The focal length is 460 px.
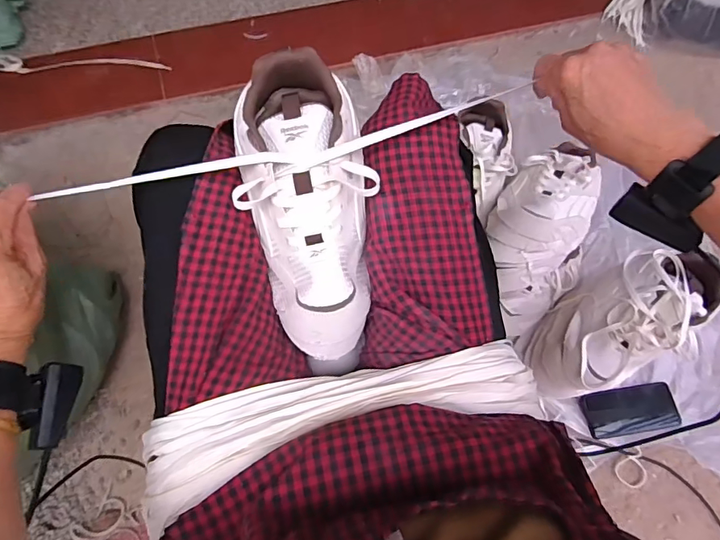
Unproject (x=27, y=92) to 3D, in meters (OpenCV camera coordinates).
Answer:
(-0.687, -0.365, 1.001)

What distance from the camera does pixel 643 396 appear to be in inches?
29.92

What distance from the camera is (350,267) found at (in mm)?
425

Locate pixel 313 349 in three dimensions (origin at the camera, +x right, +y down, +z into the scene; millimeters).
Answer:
(-43, 74, 427)

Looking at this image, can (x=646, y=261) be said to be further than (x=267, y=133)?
Yes

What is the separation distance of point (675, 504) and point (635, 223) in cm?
58.9

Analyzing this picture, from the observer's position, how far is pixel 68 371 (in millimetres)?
406

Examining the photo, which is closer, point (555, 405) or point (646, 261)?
point (646, 261)

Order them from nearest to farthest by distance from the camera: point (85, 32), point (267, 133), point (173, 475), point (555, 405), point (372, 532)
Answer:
point (372, 532), point (173, 475), point (267, 133), point (555, 405), point (85, 32)

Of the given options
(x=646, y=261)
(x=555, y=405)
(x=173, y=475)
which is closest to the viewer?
(x=173, y=475)

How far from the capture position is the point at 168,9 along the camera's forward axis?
3.553 ft

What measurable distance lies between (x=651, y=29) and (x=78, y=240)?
1.273m

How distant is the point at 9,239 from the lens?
1.203ft

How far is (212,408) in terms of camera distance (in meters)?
0.383

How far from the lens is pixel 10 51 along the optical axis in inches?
39.87

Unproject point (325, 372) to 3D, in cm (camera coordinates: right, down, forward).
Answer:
(-3.6, 10.7, 47.7)

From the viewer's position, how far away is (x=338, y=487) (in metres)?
0.303

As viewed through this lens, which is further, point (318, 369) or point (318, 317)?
point (318, 369)

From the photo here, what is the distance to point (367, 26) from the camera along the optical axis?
3.452ft

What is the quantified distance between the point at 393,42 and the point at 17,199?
84.2cm

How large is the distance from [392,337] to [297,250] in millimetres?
117

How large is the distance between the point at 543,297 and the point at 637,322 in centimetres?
15.8

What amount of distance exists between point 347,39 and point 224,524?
38.96 inches
